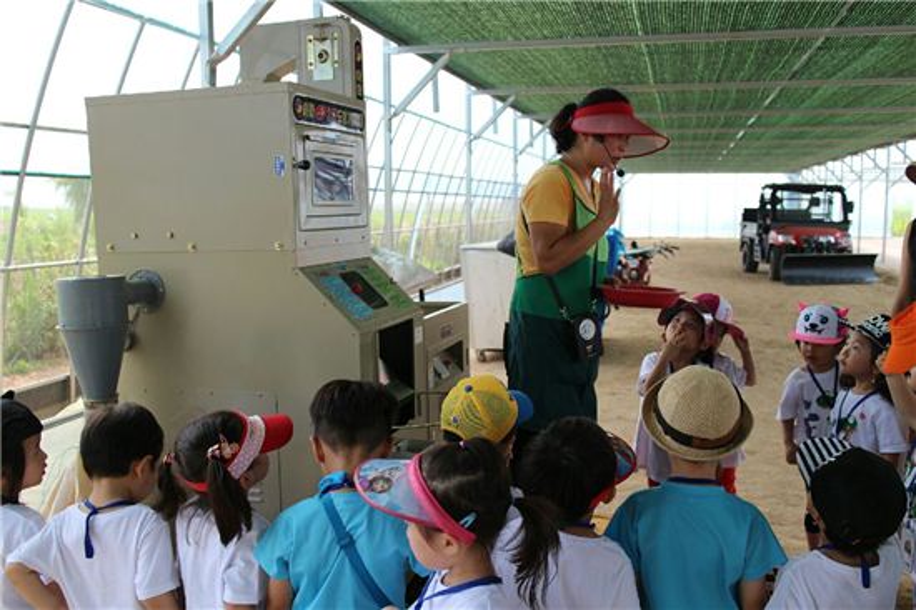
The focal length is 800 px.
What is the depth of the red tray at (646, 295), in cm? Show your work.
Opposite edges: (602, 294), (680, 297)
Real size ≈ 28.5 cm
Apparent size = √((680 - 602)² + (297 - 294)²) = 78 px
Distance from the camera = focal length × real size / apparent size = 800 × 28.5 / 78 = 292.3 cm
